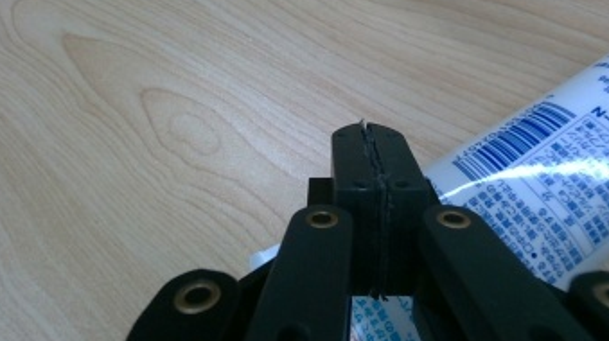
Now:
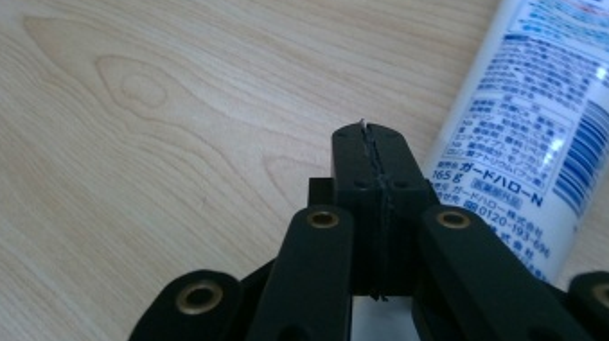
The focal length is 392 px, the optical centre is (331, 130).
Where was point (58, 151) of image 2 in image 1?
[91, 194]
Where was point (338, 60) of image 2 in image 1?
[417, 123]
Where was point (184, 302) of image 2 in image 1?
on the gripper
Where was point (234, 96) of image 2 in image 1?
[298, 152]
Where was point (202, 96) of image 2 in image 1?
[261, 147]
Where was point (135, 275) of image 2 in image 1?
out of view
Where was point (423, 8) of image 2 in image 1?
[511, 75]
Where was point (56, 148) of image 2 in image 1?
[90, 190]
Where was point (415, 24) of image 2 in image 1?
[503, 92]
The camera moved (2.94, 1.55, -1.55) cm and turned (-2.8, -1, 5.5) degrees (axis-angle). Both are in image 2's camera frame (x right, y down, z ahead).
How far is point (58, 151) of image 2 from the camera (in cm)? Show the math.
In image 1: (91, 194)
Lens distortion: small
Corrected for the turn = (91, 194) rotated by (2.8, 1, -5.5) degrees = (108, 196)
Shift in x = 108 - 58 = 50 px
Pixels from centre = 108 - 331 = -223 px
Depth = (focal length · move right - pixels from centre · move ahead) / shift = (392 · 2.94 - (-223) · (-1.55)) / 50 = (1152.48 - 345.65) / 50 = 806.83 / 50 = 16.1 cm
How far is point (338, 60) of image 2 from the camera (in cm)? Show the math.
In image 1: (417, 123)
Lens distortion: small
Corrected for the turn = (417, 123) rotated by (2.8, 1, -5.5) degrees = (422, 95)
Shift in x = 422 - 338 = 84 px
Pixels from centre = 422 - 331 = 91 px
Depth = (focal length · move right - pixels from centre · move ahead) / shift = (392 · 2.94 - 91 · (-1.55)) / 84 = (1152.48 - (-141.05)) / 84 = 1293.53 / 84 = 15.4 cm
